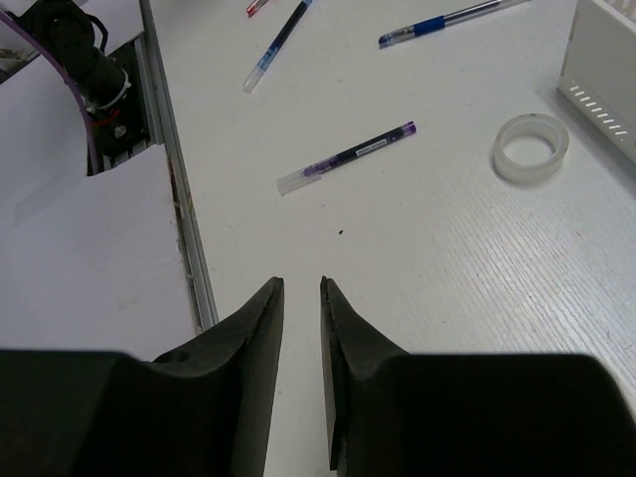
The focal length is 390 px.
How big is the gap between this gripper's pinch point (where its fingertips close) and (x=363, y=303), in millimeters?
180

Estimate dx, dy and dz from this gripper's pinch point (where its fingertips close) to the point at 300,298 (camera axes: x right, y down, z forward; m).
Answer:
(-0.009, 0.031, 0.194)

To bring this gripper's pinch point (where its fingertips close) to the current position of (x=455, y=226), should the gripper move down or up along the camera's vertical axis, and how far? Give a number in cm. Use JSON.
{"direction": "up", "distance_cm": 3.1}

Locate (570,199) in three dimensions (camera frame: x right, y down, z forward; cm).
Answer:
(18.8, -3.4, 28.7)

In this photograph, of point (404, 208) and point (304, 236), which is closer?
point (404, 208)

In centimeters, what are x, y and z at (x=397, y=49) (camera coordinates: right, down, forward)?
(8.1, -20.1, 39.8)

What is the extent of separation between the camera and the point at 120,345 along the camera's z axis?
400mm

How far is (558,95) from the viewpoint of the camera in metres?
0.317

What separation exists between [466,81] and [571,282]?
0.199m

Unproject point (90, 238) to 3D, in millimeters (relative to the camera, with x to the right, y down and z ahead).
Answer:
(-281, -8, 477)

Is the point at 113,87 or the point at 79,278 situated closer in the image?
the point at 79,278

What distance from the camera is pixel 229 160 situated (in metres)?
0.435

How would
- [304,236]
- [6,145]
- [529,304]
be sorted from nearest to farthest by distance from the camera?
[529,304] < [304,236] < [6,145]

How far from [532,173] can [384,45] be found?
213 mm

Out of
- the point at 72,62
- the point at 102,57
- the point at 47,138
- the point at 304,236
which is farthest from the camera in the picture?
the point at 47,138

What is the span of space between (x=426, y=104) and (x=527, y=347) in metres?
0.227

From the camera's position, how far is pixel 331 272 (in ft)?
1.119

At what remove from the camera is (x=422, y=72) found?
0.376 m

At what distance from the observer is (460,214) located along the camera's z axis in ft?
1.033

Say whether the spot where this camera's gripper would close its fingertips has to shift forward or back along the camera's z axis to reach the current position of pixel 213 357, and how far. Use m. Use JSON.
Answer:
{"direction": "back", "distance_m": 0.074}

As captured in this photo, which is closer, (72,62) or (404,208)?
(404,208)

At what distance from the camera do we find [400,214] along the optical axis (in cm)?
33.5

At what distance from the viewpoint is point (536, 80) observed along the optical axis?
0.329 metres

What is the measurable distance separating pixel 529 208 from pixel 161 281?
0.351 meters

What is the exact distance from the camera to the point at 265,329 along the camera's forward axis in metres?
0.119

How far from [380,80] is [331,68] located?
6.4cm

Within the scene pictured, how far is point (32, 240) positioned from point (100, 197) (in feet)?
0.413
